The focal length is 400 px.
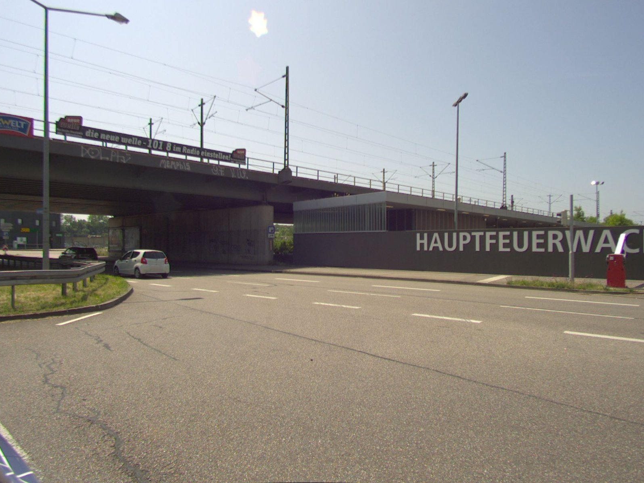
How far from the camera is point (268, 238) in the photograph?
32238 mm

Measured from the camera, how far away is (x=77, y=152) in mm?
21825

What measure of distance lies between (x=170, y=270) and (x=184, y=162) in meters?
10.7

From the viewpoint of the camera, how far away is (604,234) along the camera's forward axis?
1881 centimetres

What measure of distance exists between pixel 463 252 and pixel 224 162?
16.9 meters

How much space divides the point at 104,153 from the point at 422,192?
111 feet

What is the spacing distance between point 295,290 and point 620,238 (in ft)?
48.6

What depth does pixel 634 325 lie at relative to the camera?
828cm

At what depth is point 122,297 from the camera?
11.2m

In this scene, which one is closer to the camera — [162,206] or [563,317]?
[563,317]

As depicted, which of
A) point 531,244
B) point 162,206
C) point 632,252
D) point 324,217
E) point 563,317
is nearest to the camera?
point 563,317

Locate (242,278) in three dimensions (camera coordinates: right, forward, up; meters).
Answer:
(-4.54, 22.92, -2.08)

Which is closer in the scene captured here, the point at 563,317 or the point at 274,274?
the point at 563,317

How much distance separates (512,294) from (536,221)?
1391 inches

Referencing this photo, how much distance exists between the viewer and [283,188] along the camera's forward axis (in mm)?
34778

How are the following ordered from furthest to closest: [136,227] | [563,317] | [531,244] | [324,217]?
[136,227]
[324,217]
[531,244]
[563,317]

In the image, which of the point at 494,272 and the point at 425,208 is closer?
the point at 494,272

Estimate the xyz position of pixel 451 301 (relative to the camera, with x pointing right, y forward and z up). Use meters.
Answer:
(3.92, 12.34, -1.78)

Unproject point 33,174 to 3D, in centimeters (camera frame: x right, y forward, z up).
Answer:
(-1629, 2218, 370)

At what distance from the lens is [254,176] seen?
98.7 feet

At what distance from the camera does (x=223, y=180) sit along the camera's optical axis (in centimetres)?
3009

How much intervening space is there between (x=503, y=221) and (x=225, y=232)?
2893 centimetres

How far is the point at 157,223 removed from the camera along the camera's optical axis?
41.8m
